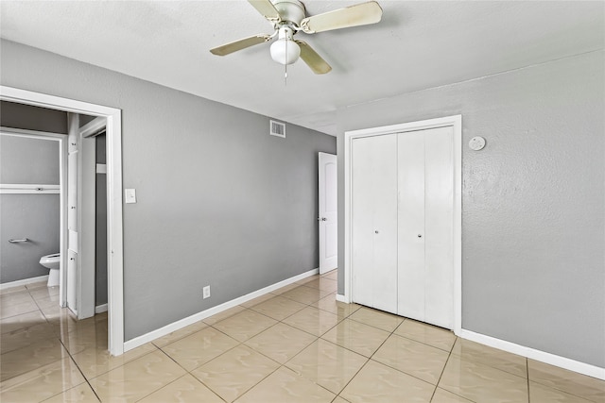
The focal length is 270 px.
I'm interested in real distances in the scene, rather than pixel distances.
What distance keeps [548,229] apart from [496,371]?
1165mm

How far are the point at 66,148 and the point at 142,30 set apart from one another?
7.46ft

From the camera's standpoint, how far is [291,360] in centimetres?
222

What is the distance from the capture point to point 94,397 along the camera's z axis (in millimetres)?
1807

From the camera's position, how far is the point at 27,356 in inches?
88.2

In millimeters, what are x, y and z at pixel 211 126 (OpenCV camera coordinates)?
(-997, -816, 3002)

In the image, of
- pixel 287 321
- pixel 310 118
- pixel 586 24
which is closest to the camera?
pixel 586 24

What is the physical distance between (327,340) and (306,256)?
1.85 m

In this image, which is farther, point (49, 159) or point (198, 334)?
point (49, 159)

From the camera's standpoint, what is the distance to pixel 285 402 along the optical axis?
177 centimetres

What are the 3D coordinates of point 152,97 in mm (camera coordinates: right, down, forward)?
(-1372, -952, 2516)

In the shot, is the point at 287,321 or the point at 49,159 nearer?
the point at 287,321

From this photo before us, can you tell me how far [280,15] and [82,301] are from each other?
3.36m

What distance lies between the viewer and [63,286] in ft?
10.4

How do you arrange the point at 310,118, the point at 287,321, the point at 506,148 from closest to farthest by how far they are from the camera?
the point at 506,148 → the point at 287,321 → the point at 310,118

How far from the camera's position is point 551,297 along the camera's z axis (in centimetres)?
216

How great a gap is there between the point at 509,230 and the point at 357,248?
4.85ft

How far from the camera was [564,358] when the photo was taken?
2.10m

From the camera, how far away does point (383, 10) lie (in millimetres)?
1526

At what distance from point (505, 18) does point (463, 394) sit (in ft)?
7.80

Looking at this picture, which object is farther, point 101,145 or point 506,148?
point 101,145

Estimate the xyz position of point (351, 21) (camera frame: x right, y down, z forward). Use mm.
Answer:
(235, -873, 1329)

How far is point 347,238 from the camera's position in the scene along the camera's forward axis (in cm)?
331
